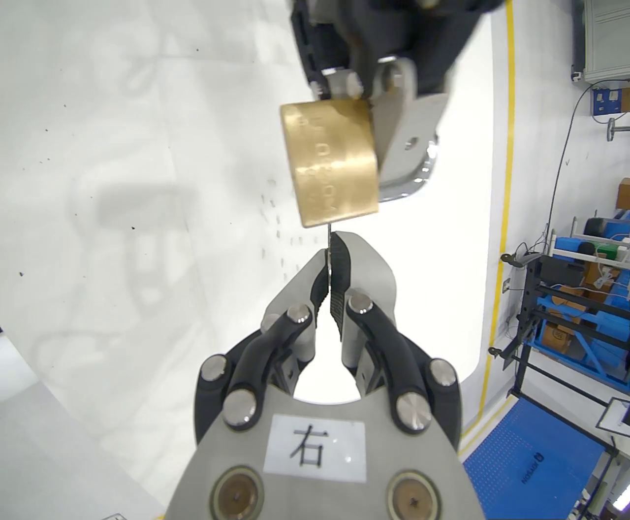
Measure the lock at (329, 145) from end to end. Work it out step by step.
Physical size ~ 4.5 cm
Opposite edges: (323, 100), (341, 220)
Size in pixels = sqrt((341 - 323)**2 + (220 - 100)**2) = 121 px
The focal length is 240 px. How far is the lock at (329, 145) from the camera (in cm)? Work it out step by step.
Distance = focal length * physical size / size in pixels = 240 * 4.5 / 121 = 8.9 cm
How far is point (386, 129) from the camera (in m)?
0.08
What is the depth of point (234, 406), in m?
0.06
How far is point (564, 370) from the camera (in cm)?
207.7
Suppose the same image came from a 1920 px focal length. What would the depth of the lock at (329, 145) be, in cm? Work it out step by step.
Distance = focal length * physical size / size in pixels = 1920 * 4.5 / 121 = 71.4 cm
